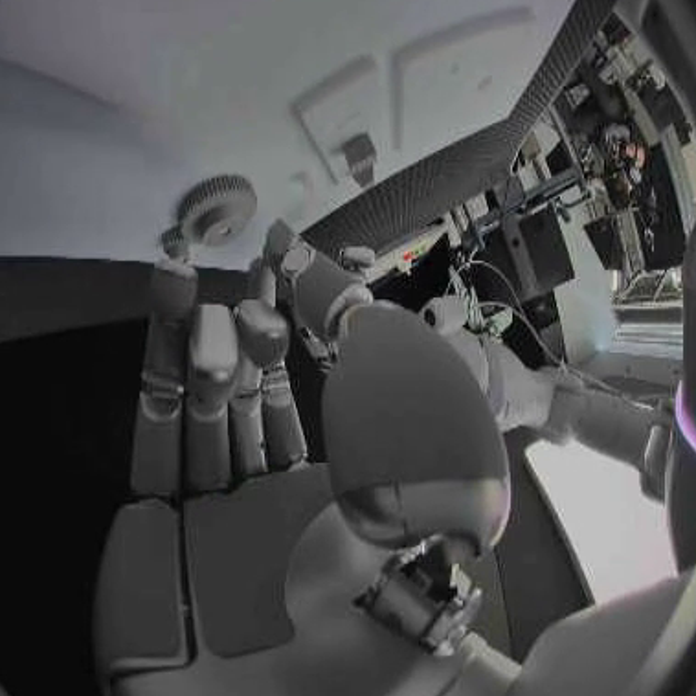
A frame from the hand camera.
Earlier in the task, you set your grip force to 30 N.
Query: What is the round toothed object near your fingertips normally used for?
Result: It is a gear, normally used to pass rotation from one machine part to another.
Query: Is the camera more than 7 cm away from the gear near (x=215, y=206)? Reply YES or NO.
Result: YES
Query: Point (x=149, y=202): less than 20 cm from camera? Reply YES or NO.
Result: YES
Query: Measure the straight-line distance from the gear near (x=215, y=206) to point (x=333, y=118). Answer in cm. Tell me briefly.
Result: approx 9.0 cm
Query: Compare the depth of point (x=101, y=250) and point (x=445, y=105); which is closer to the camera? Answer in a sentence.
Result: It looks like point (x=101, y=250) is nearer.
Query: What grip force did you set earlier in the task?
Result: 30 N
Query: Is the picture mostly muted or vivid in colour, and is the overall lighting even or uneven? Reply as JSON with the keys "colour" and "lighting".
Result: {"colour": "muted", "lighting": "uneven"}
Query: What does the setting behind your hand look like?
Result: It looks like a cluttered indoor workspace with cables and equipment in the background.
